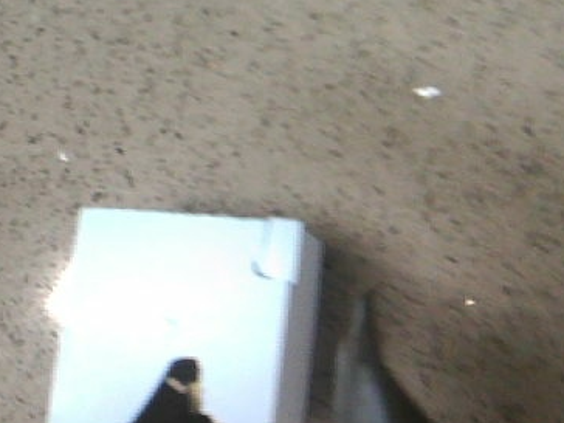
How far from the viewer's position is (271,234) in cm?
19.2

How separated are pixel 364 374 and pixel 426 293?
0.14 meters

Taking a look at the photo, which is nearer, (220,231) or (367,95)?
(220,231)

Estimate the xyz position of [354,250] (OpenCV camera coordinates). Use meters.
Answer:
(0.023, 0.013, 0.248)

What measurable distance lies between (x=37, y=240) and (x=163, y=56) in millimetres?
79

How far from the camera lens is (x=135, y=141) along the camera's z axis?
0.27 m

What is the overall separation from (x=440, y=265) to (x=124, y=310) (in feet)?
0.34

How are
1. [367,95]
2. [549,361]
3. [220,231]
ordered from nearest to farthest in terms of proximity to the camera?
1. [220,231]
2. [549,361]
3. [367,95]

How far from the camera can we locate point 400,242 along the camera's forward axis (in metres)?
0.25

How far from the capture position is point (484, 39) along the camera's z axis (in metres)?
0.25

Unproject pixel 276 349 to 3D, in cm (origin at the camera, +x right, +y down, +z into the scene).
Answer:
(-0.1, 3.4, 18.7)

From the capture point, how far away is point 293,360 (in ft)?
0.68

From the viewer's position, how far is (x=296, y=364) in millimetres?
213

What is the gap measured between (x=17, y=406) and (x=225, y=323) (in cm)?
10.9

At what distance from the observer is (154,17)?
27.2cm

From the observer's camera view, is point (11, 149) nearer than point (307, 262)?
No

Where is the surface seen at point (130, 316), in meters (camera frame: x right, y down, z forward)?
(-0.039, 0.027, 0.195)

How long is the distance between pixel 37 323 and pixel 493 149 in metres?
0.16

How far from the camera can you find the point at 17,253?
0.27m

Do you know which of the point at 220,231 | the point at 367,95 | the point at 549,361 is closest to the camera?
the point at 220,231

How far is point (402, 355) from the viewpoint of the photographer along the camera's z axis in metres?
0.24

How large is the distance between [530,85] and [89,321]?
0.15 meters

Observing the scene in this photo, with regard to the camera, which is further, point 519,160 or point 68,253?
point 68,253
